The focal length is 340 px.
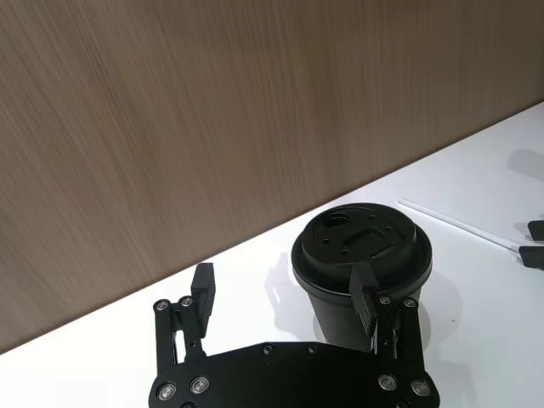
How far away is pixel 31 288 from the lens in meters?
0.327

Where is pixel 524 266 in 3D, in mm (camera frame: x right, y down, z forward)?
(226, 54, 295)

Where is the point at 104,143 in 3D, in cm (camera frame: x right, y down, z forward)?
(-15.3, -5.8, 30.7)

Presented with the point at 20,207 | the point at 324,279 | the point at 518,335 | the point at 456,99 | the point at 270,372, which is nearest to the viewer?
the point at 270,372

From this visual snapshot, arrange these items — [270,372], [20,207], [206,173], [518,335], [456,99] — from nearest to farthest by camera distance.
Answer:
[270,372]
[518,335]
[20,207]
[206,173]
[456,99]

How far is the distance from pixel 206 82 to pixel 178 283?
21.7cm

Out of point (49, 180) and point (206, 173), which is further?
point (206, 173)

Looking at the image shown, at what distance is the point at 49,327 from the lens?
13.77 inches

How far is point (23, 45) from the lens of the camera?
255 mm

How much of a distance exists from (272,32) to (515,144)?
1.301 ft

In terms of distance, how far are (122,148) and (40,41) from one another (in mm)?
102

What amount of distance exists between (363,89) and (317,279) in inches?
11.78

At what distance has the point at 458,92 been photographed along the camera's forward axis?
0.490m

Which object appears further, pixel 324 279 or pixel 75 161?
pixel 75 161

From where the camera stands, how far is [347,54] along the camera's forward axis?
1.256ft

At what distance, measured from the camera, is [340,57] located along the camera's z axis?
380 millimetres

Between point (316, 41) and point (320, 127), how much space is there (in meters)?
0.096

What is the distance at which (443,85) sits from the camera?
47.1 centimetres

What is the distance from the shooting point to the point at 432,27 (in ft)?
1.384

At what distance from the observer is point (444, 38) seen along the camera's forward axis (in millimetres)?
437

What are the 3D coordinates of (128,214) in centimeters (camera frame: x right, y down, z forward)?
(-14.6, 0.9, 34.2)

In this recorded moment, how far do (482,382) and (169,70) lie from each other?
0.347 meters
